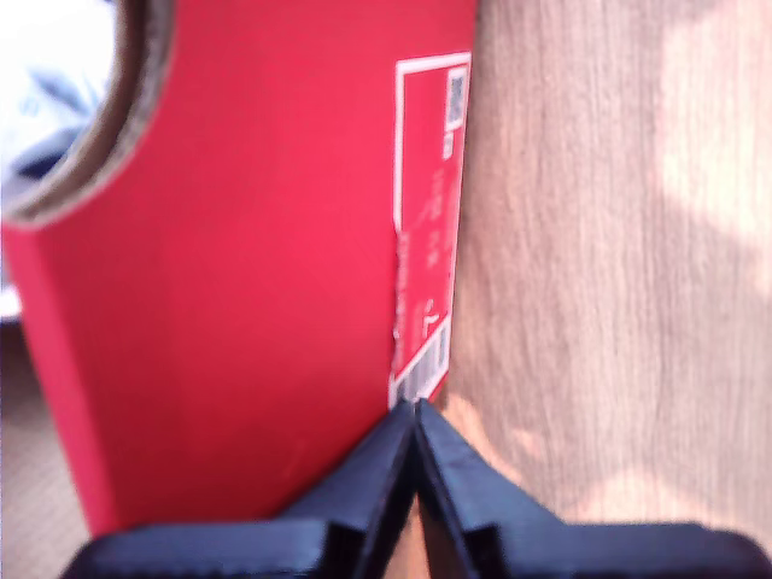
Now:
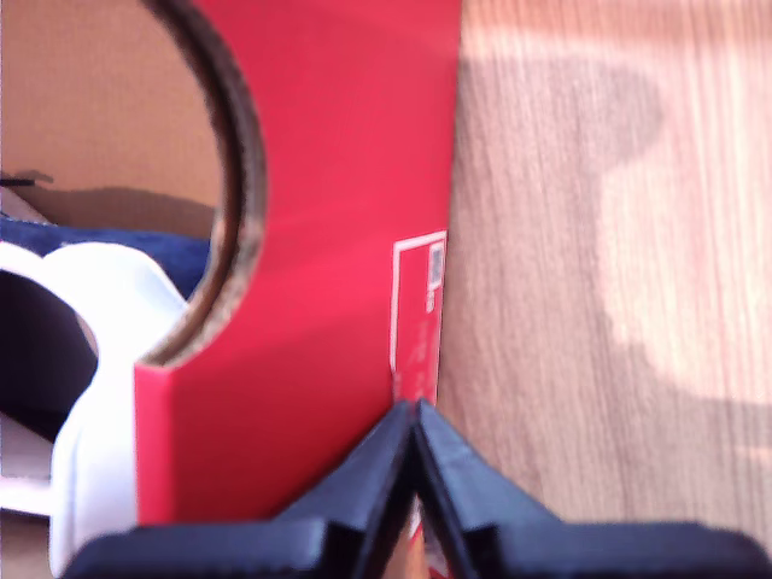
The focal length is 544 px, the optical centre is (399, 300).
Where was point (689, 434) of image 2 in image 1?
[746, 304]
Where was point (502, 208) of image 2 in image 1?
[549, 31]
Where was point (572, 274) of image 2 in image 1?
[629, 115]
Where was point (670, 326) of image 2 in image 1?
[741, 178]
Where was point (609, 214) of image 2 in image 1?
[684, 35]
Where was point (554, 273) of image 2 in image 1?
[607, 114]
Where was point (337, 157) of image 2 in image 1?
out of view
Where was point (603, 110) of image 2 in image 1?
out of view
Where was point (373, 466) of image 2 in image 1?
on the gripper
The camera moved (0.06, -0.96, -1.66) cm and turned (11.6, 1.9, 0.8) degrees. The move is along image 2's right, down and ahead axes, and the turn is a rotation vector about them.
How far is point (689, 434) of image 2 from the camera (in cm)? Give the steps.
In image 1: (746, 304)
Lens distortion: small
Without the rotation = (746, 304) rotated by (-11.6, -1.9, -0.8) degrees = (729, 410)
Shift in x = 729 - 689 = 40 px
Pixels from centre = 729 - 399 = 330 px
Depth = (focal length × move right - pixels from centre × move ahead) / shift = (544 × 0.06 - 330 × (-1.66)) / 40 = (32.64 - (-547.8)) / 40 = 580.44 / 40 = 14.5 cm
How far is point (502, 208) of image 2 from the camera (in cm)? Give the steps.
In image 1: (549, 31)
Lens distortion: small
Without the rotation = (549, 31) rotated by (-11.6, -1.9, -0.8) degrees = (517, 157)
Shift in y = 157 - 208 = -51 px
Pixels from centre = 157 - 300 = -143 px
Depth = (focal length × move down - pixels from centre × move ahead) / shift = (544 × (-0.96) - (-143) × (-1.66)) / (-51) = (-522.24 - 237.38) / (-51) = -759.62 / (-51) = 14.9 cm
